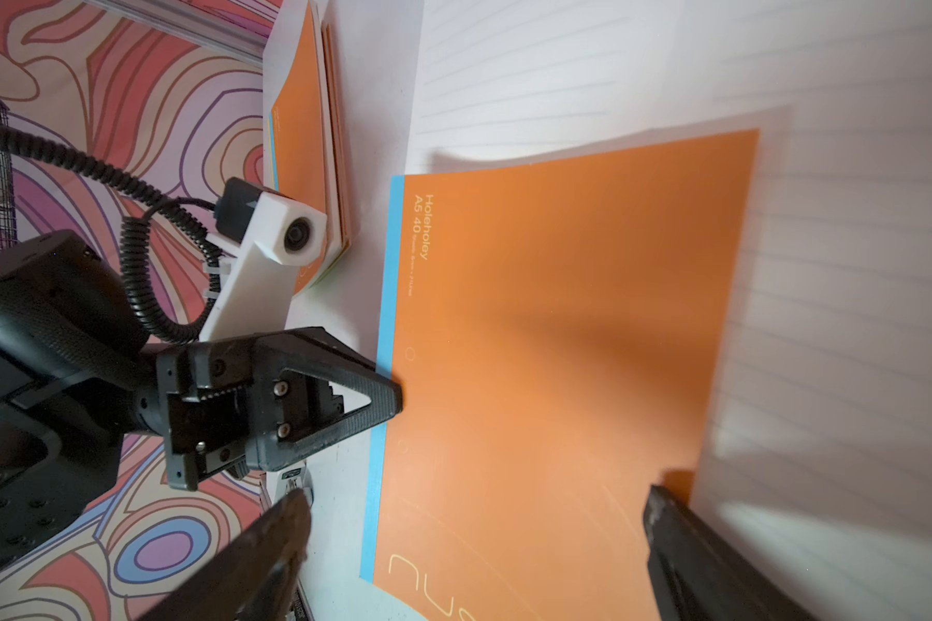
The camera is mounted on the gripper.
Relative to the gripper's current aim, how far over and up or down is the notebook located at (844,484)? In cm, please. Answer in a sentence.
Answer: Slide 7.5 centimeters to the right and 2.5 centimeters up.
